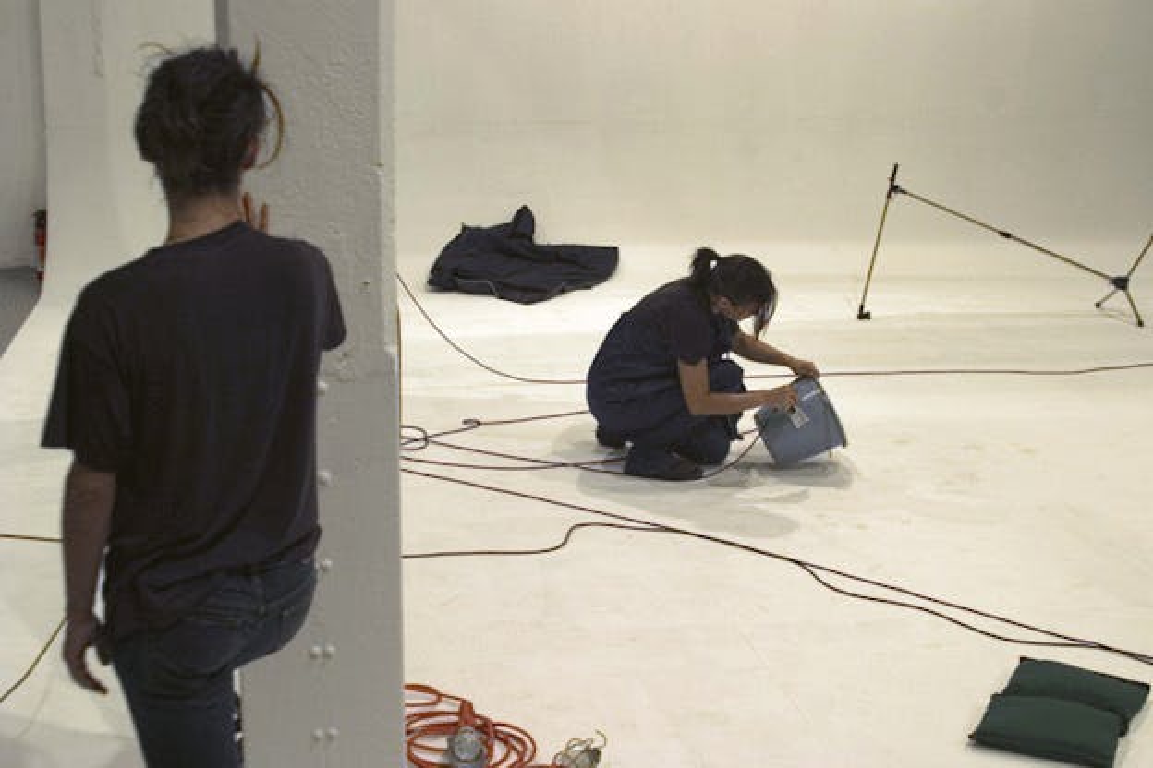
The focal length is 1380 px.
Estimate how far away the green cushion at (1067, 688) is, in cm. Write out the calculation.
Edge pixels: (1013, 672), (1144, 705)
Actual size ≈ 28.7 cm
Size in pixels = sqrt((1144 - 1013)^2 + (705 - 672)^2) = 135 px
Distance from the camera = focal length * actual size / size in pixels = 1380 * 28.7 / 135 = 293.4 cm
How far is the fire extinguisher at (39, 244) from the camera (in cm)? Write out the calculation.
Edge pixels: (40, 208), (42, 281)
Actual size ≈ 35.1 cm
Size in pixels = sqrt((42 - 40)^2 + (281 - 208)^2) = 73 px
Distance from the camera = focal length * actual size / size in pixels = 1380 * 35.1 / 73 = 663.5 cm
